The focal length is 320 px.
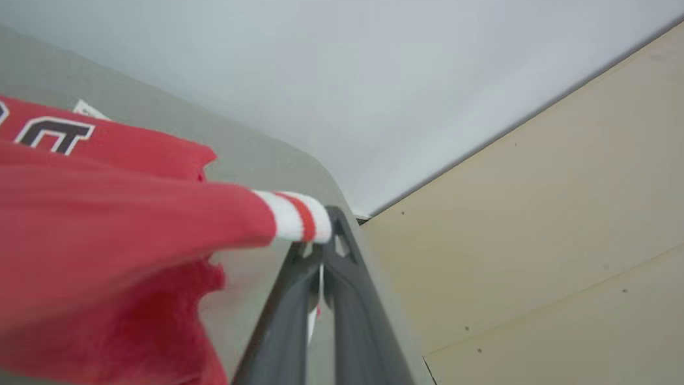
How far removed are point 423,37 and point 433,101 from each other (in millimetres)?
221

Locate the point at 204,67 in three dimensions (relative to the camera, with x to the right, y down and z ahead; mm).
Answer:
(-205, -188, 466)

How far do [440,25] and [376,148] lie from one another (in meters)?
0.343

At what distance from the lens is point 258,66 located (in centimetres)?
51.2

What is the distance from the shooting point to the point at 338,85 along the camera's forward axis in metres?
0.635

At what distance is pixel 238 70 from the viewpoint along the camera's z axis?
499 mm

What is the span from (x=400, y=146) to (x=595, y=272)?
566 millimetres

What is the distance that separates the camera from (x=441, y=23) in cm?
63.8

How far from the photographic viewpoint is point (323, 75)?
1.968 feet

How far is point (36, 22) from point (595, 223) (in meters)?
1.063

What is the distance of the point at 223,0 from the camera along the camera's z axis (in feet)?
1.332

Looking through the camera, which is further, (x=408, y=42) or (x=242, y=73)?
(x=408, y=42)

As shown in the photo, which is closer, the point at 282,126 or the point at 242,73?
the point at 242,73

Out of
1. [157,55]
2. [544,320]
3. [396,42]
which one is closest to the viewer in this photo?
[157,55]

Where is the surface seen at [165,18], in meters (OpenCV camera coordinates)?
(-0.222, -0.221, 0.388)

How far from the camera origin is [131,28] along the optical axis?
37.5 centimetres

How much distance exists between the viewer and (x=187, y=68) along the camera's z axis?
0.455 meters

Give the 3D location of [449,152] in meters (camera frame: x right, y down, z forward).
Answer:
(0.336, -0.125, 1.018)

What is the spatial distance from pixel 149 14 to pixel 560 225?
924 mm

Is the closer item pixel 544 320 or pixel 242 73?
pixel 242 73

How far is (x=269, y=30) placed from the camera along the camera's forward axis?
1.552ft

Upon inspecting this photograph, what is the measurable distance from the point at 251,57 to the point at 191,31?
9.7 centimetres

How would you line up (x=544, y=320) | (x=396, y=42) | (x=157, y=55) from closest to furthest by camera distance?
(x=157, y=55) → (x=396, y=42) → (x=544, y=320)
